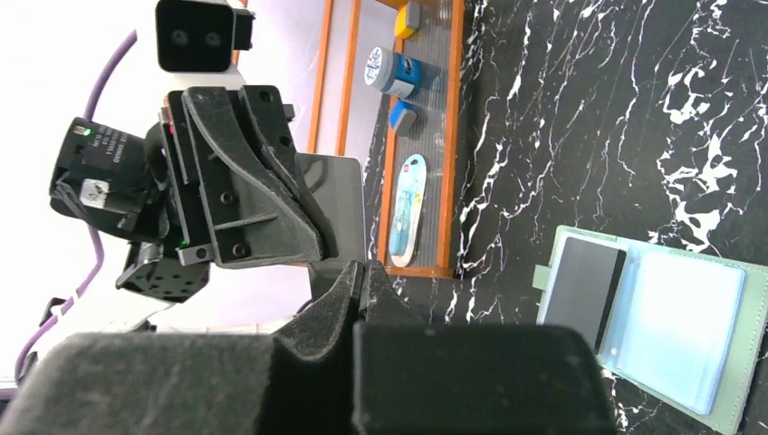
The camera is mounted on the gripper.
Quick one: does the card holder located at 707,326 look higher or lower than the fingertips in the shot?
In the shot, the card holder located at 707,326 appears lower than the fingertips.

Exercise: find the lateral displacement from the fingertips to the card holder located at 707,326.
8.5 inches to the right to line up with the card holder located at 707,326.

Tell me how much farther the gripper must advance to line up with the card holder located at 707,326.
Still 0.9 inches.

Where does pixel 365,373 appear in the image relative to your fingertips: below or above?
Pixel 365,373 appears below the fingertips in the image.

